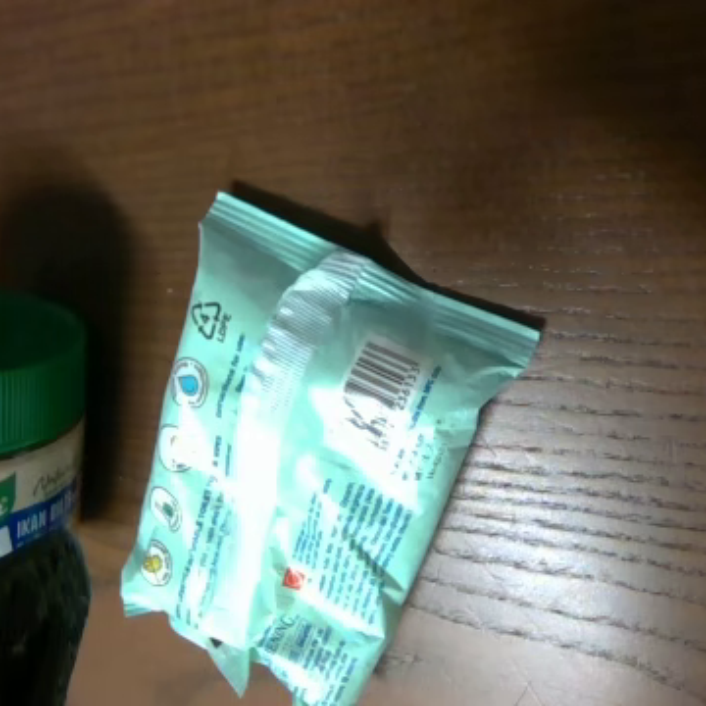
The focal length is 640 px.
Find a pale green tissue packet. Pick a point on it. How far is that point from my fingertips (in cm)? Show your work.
Where the fingertips would meet: pixel (395, 584), depth ~ 9.5 cm
Pale green tissue packet: pixel (373, 361), depth ~ 13.9 cm
Ahead = object depth - fingertip depth = 13.9 - 9.5 = 4.4 cm
Right of the fingertips ~ -0.5 cm
Down from the fingertips ~ -3.2 cm
Distance = sqrt(ahead**2 + right**2 + down**2) = sqrt(4.4**2 + (-0.5)**2 + (-3.2)**2) = 5.5 cm
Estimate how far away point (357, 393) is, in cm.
14.0
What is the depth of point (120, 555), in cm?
21.4
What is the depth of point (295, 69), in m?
0.15
